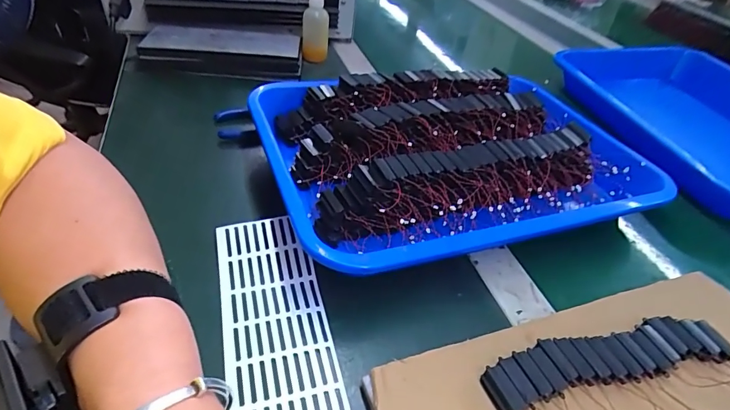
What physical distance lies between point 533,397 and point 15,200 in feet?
1.003

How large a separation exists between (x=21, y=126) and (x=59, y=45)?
1.154 m

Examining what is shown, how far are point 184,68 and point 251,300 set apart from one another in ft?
1.307

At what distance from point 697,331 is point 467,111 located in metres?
0.258

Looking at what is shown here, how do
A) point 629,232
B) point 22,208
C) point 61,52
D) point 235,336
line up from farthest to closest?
point 61,52, point 629,232, point 235,336, point 22,208

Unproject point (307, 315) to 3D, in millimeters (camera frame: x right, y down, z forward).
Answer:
(-40, 77, 292)

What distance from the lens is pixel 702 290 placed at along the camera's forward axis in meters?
0.335

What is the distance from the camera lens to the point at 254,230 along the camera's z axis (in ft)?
1.091

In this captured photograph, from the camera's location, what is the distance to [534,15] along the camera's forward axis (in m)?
1.143

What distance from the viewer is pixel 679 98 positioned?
71.6 centimetres

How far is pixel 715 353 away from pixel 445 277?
18.0 cm

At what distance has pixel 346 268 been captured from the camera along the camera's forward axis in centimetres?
27.0

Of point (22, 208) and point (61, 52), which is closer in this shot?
point (22, 208)

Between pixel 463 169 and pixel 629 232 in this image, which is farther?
pixel 629 232

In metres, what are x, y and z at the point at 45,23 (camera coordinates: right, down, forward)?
(-0.854, -0.485, 1.125)

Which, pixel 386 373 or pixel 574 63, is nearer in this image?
pixel 386 373

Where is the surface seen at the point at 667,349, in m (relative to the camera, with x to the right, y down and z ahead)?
(0.198, 0.094, 0.275)

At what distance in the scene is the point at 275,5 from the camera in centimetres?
64.4

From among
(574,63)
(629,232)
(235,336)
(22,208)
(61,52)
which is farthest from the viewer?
(61,52)

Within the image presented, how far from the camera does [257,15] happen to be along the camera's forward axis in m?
0.642

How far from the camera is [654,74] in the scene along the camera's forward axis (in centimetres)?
68.5

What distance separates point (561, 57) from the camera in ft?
2.080

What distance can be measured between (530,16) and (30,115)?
1.209 meters
